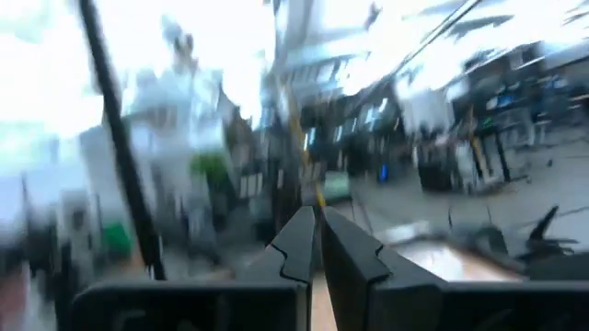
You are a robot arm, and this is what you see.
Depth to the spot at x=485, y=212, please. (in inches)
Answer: 130.4 in
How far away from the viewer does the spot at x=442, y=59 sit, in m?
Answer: 4.218 m
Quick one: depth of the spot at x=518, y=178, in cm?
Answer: 387.3 cm
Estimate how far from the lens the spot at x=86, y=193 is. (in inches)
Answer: 103.0 in
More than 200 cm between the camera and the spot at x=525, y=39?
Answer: yes
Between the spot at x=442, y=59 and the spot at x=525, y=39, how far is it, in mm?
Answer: 1083 mm
